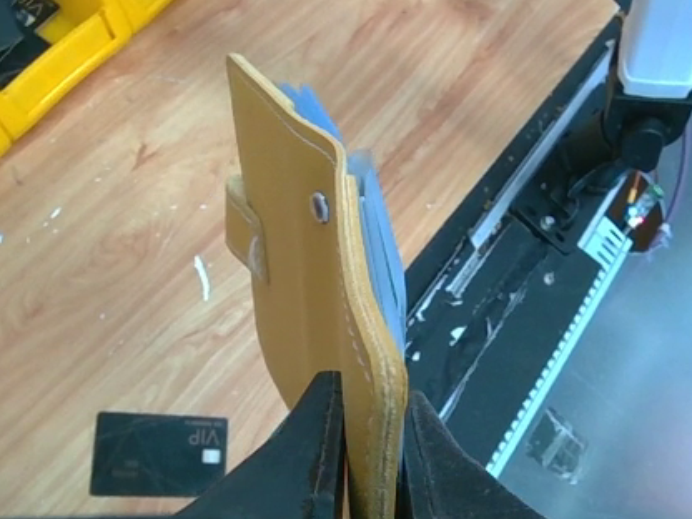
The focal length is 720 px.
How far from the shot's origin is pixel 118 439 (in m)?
0.465

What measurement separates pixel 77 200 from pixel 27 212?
33 millimetres

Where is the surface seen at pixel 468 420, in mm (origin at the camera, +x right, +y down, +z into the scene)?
(96, 126, 552)

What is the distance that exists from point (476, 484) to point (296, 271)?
3.22 inches

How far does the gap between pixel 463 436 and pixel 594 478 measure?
128 mm

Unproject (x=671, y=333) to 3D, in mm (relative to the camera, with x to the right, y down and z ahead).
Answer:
(307, 70, 657)

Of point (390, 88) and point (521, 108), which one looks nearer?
point (390, 88)

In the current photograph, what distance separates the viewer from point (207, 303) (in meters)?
0.516

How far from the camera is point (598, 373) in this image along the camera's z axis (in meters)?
0.613

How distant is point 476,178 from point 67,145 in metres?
0.333

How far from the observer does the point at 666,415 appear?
0.623 m

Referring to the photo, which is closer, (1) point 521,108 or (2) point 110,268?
(2) point 110,268

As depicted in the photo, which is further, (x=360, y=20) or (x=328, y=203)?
(x=360, y=20)

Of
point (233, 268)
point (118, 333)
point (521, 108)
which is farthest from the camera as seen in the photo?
point (521, 108)

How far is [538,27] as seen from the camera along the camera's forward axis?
0.730 metres

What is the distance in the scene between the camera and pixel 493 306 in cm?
59.7

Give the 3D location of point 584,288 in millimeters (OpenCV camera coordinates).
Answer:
(215, 26, 637)

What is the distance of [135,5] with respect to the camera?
1.748 feet

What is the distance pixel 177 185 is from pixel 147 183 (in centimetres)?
2.1

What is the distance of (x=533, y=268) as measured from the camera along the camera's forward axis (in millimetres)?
625

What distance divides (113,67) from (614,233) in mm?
459

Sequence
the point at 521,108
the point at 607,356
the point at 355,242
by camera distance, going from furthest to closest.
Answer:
1. the point at 521,108
2. the point at 607,356
3. the point at 355,242

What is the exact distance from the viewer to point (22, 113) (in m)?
0.482
